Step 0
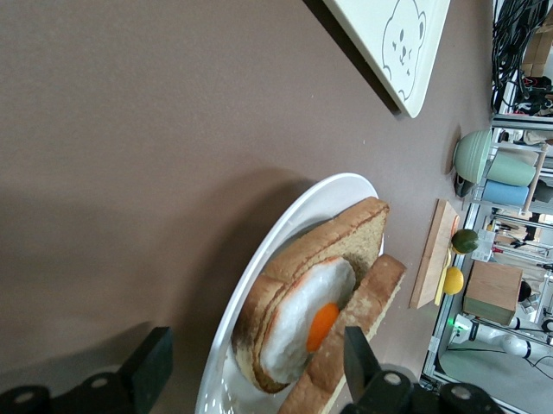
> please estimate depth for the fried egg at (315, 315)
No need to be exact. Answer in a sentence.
It's 8 in away.
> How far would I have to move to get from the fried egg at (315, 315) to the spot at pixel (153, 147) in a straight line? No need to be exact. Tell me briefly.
~5 in
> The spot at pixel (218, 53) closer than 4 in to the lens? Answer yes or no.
No.
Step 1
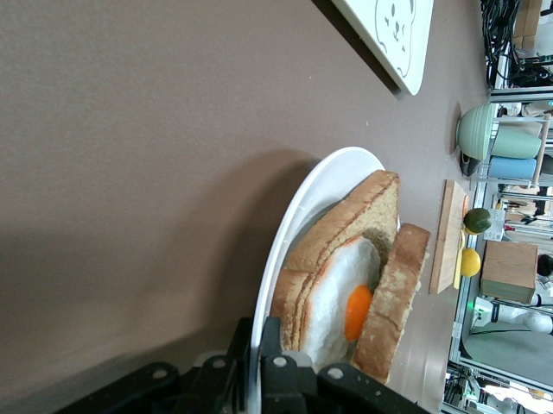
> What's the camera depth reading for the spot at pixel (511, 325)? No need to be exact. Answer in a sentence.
The spot at pixel (511, 325) sits about 88 in away.
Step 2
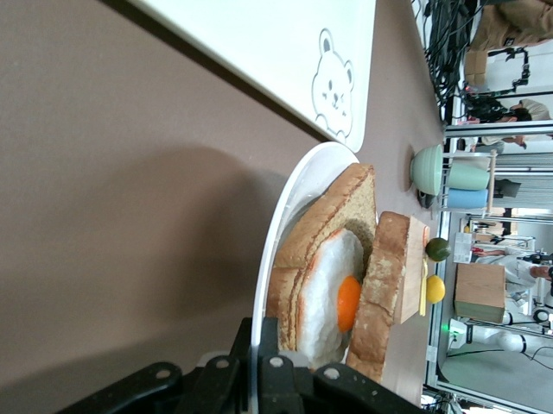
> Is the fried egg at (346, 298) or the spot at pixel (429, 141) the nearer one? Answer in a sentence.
That would be the fried egg at (346, 298).
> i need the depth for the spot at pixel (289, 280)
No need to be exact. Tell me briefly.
Looks like 7 in.
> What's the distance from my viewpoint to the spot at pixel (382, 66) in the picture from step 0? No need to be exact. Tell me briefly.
Somewhere near 11 in.
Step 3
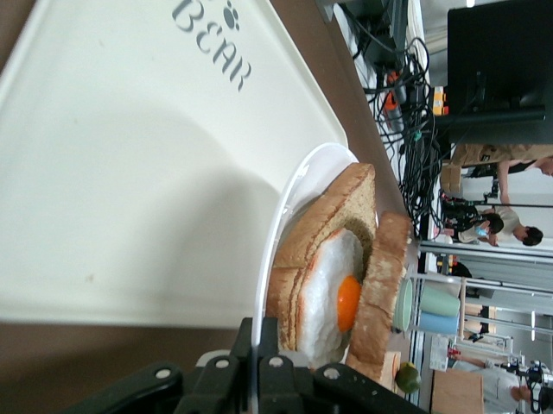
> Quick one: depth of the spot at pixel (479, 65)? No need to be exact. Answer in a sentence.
The depth is 33 in.
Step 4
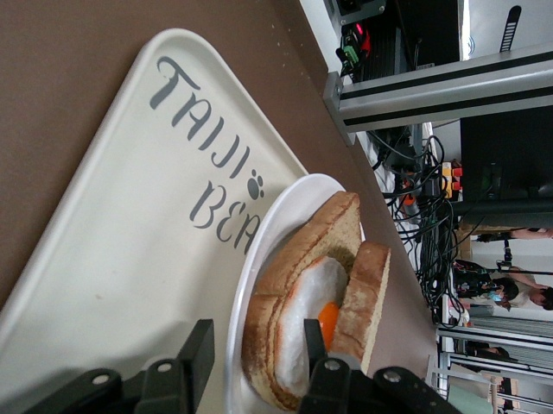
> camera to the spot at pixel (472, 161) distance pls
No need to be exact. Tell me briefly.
Approximately 34 in.
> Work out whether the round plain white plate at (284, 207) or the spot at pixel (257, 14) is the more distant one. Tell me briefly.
Probably the spot at pixel (257, 14).
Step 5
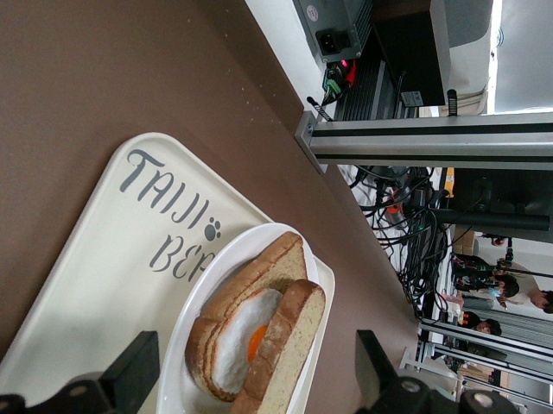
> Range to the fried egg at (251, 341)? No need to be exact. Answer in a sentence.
It's 11 in away.
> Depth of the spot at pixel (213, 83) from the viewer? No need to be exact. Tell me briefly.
Maybe 11 in.
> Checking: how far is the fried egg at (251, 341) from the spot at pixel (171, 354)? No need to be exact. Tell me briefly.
Somewhere around 3 in.
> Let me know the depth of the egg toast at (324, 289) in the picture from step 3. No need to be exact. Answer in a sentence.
It's roughly 7 in from the lens.
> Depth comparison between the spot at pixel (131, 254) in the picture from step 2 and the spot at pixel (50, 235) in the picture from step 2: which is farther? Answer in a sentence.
That's the spot at pixel (131, 254) in the picture from step 2.
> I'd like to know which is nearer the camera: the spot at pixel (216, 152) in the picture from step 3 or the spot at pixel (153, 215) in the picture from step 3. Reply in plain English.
Looks like the spot at pixel (153, 215) in the picture from step 3.
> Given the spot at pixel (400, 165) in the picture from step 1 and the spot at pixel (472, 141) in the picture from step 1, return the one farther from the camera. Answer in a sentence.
The farther one is the spot at pixel (472, 141) in the picture from step 1.
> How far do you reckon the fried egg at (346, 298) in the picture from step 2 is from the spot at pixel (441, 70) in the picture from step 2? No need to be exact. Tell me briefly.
43 in
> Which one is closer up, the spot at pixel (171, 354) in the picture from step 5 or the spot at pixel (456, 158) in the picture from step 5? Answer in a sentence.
Pretty sure it's the spot at pixel (171, 354) in the picture from step 5.
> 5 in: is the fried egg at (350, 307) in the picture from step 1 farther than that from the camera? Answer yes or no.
Yes.
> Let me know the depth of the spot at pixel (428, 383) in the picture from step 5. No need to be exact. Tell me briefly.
Approximately 40 in.
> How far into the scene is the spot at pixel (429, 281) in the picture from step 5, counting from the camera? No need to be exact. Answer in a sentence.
It's 47 in away.
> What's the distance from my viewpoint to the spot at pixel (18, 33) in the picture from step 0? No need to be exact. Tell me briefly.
Close to 4 in.
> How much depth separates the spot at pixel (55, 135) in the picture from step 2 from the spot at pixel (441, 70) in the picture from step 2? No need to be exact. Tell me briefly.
About 36 in further away.
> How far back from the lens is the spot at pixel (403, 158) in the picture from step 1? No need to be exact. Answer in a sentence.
Its depth is about 16 in.
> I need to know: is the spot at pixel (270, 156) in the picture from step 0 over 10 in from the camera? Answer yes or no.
No.
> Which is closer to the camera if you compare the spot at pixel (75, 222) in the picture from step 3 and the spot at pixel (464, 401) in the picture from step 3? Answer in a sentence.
The spot at pixel (75, 222) in the picture from step 3 is closer to the camera.
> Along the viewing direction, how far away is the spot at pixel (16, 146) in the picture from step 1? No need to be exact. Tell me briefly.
Somewhere near 4 in.
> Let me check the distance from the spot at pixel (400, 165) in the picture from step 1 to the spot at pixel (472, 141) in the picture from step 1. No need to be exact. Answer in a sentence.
My estimate is 16 in.
